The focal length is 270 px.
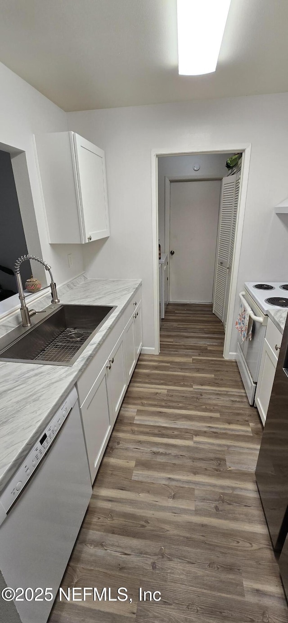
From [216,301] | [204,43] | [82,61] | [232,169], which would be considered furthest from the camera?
[216,301]

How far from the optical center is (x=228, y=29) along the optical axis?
1339 mm

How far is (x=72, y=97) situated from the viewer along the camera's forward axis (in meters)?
2.07

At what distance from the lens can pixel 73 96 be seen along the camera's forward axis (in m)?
2.04

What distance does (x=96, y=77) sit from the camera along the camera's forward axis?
5.80 ft

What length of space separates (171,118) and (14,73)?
120 cm

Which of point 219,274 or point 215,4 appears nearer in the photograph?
point 215,4

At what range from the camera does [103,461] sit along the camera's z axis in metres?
1.81

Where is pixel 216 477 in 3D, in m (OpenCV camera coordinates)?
(0.45, 1.03, 1.68)

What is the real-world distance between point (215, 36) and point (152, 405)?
7.69 ft

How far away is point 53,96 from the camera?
2.02m

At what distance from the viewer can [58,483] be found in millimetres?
1095

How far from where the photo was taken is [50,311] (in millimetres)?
1912

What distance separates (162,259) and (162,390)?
79.6 inches

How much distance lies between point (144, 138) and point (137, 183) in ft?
1.19

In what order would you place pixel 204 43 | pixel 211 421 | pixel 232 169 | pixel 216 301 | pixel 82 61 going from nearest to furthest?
pixel 204 43, pixel 82 61, pixel 211 421, pixel 232 169, pixel 216 301

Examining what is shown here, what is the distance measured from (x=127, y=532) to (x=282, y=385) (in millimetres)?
1104

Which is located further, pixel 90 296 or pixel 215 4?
pixel 90 296

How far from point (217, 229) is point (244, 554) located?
389 centimetres

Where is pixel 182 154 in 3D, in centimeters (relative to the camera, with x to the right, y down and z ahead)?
(34, -139, 241)

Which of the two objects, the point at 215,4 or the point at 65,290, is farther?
the point at 65,290

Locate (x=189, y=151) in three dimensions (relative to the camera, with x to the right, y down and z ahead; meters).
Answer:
(0.39, -1.38, 2.34)

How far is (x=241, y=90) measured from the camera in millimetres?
2027
